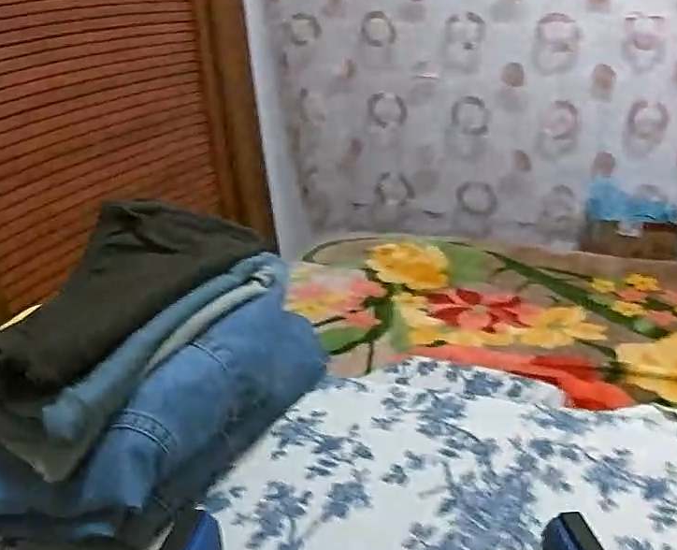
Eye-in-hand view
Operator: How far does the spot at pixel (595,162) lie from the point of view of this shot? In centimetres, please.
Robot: Roughly 189.2 centimetres
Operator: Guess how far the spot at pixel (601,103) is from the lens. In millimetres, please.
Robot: Roughly 1806 millimetres
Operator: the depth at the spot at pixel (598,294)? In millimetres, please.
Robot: Roughly 1208 millimetres
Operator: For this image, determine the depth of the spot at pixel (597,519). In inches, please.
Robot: Roughly 13.3 inches
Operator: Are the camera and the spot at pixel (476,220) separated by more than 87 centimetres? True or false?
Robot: True
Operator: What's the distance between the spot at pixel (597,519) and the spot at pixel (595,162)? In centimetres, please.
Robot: Roughly 179.8 centimetres
